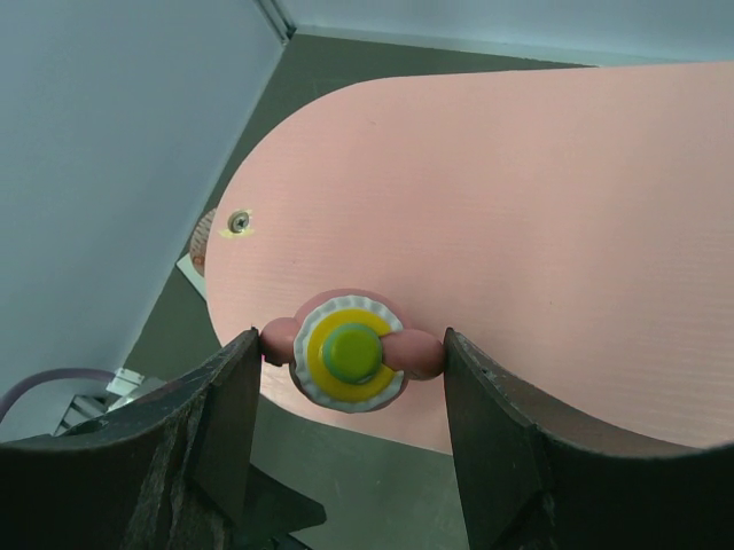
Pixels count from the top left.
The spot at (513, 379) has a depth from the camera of 10.1 centimeters.
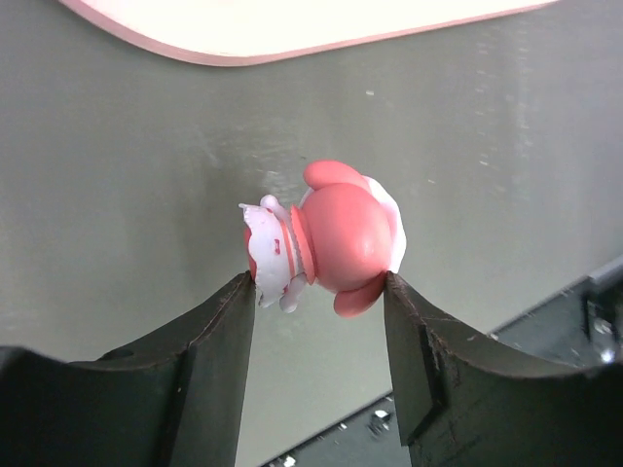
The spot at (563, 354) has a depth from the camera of 35.4 centimeters.
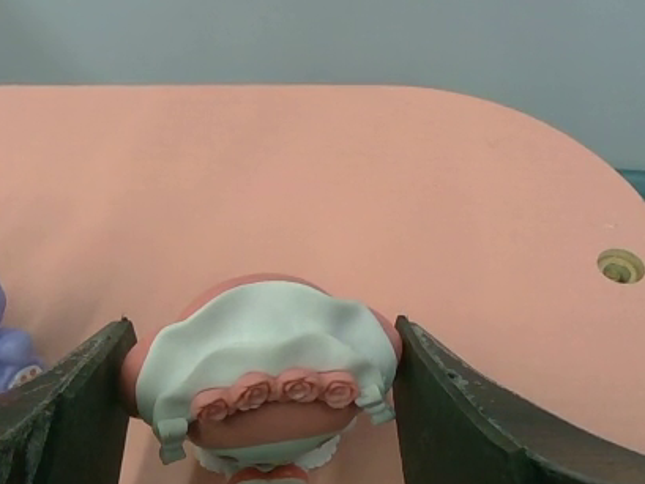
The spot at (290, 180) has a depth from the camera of 22.2 centimeters.
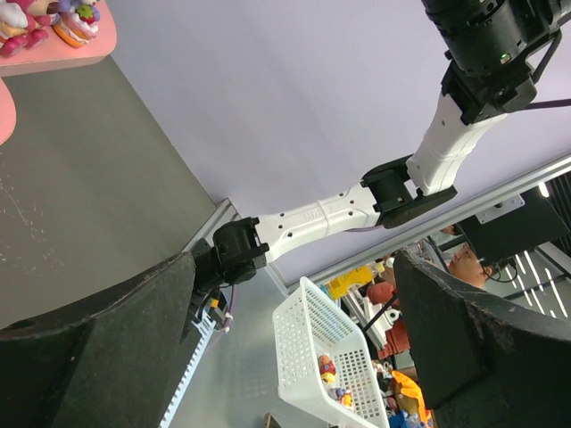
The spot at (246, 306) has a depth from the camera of 71.1 centimeters.
